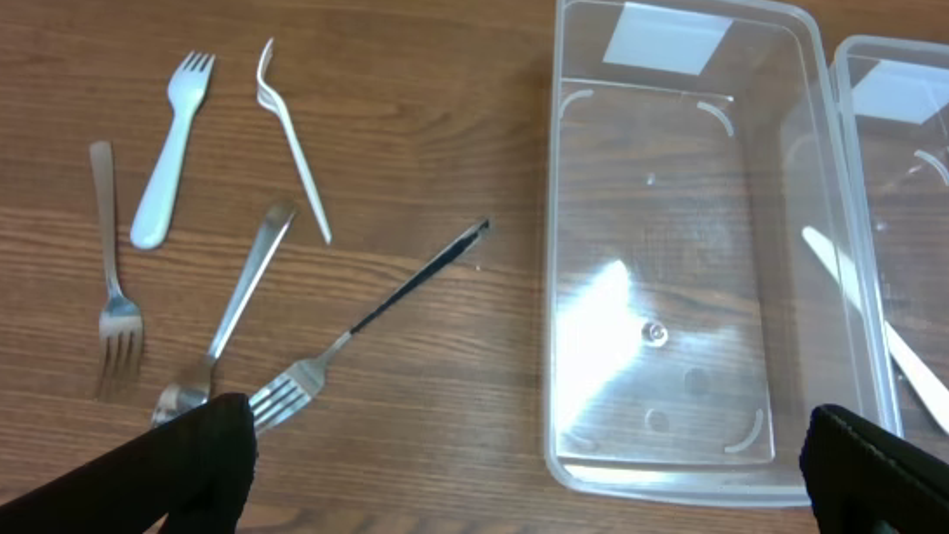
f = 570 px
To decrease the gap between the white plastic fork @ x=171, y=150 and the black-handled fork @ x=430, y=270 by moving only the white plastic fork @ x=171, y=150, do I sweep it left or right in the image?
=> Right.
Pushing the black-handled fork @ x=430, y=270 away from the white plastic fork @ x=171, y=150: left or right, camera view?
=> Right.
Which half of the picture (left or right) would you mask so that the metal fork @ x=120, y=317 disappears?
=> Left.
